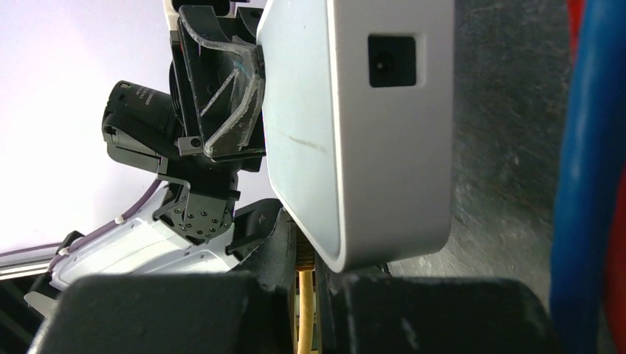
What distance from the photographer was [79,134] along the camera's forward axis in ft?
2.001

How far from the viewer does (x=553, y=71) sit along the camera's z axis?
6.3 cm

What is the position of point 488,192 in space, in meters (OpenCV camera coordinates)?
(0.052, 0.004, 0.094)

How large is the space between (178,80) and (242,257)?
218 mm

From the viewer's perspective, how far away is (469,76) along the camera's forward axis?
0.308ft

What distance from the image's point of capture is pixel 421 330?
0.099 ft

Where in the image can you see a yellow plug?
(305, 277)

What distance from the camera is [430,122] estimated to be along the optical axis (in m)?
0.059

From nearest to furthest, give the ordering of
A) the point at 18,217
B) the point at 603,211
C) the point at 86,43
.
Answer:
the point at 603,211, the point at 86,43, the point at 18,217

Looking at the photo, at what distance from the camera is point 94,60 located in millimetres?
541

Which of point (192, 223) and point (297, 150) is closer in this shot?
point (297, 150)

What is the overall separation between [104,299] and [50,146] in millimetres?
767

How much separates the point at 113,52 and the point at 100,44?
0.068 ft

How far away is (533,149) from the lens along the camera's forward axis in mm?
72

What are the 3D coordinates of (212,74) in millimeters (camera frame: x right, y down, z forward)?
(-60, -63, 193)

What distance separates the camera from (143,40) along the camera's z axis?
53.2cm

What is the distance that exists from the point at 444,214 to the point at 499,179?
0.115ft

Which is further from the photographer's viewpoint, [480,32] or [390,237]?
[480,32]
